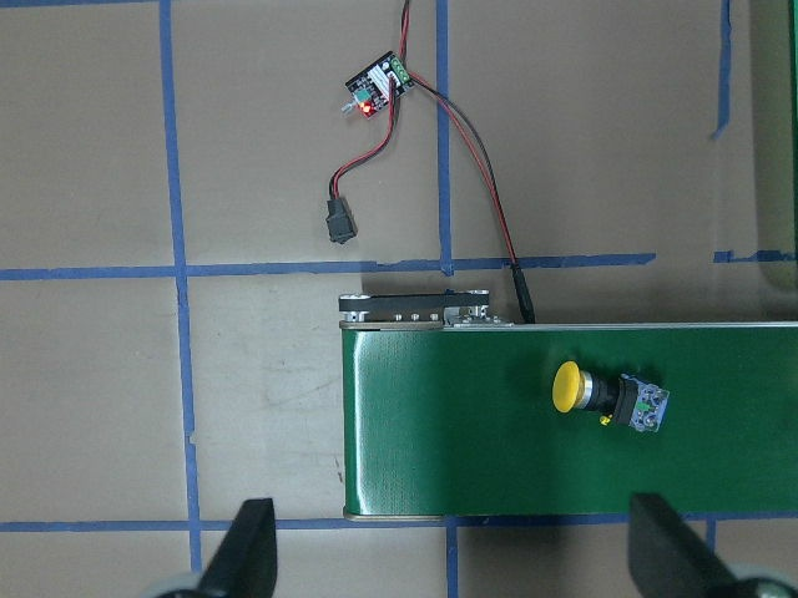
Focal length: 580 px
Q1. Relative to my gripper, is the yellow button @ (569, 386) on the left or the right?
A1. right

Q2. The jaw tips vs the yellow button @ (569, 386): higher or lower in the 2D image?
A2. lower

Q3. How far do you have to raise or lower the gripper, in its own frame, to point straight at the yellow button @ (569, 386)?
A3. down: 3.8 cm

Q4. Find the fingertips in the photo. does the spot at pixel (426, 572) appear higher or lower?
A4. lower

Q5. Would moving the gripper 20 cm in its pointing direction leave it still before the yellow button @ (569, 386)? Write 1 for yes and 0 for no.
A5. 1

